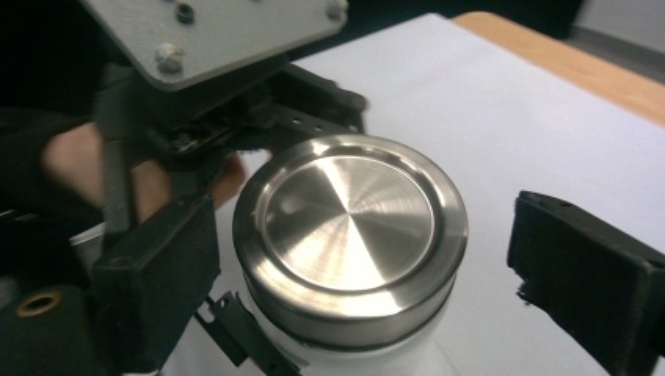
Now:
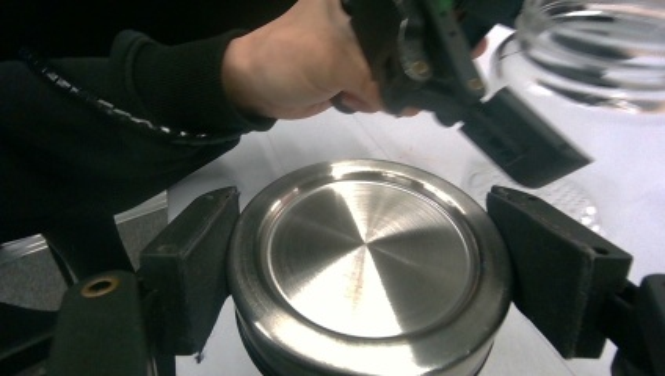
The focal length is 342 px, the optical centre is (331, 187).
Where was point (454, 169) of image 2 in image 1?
hidden
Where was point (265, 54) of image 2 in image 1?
hidden
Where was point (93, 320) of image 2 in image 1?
on the gripper
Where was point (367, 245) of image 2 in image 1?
moved
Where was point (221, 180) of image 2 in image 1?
hidden
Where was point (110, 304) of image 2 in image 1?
on the gripper
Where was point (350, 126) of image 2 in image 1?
hidden
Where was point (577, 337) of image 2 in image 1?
on the gripper
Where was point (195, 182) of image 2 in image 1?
hidden
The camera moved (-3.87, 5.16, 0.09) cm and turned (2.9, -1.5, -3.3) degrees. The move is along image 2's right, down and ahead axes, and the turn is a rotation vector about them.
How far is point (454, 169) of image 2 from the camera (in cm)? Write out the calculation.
Match in image 1: hidden, so can't triangulate
Estimated depth ≈ 29.6 cm
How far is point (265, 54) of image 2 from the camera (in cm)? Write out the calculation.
Match in image 1: hidden, so can't triangulate
Estimated depth ≈ 19.0 cm
